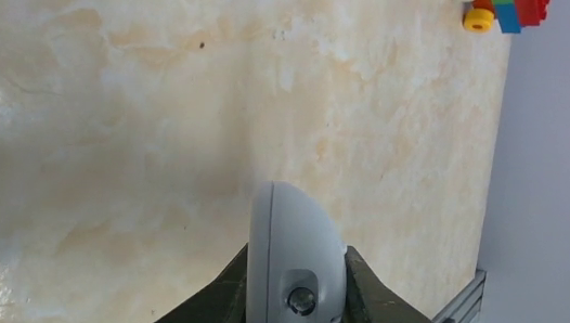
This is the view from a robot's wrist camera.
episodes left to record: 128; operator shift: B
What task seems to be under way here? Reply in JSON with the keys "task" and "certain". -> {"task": "unclear; the gripper is over a mostly bare surface and nothing is plainly being handled", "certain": false}
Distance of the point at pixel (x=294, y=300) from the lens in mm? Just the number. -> 92
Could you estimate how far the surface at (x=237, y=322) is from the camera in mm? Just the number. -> 87
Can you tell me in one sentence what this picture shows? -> A grey and black gripper is seen over a cream, marble-patterned surface, with some brightly coloured toy-like pieces partly visible in the top right corner.
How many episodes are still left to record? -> 128 episodes
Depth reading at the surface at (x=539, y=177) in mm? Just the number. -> 728
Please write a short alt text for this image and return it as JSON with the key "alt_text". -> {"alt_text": "Wrist camera view of a grey gripper above a beige marbled surface, with colourful block-like pieces at the upper right edge"}
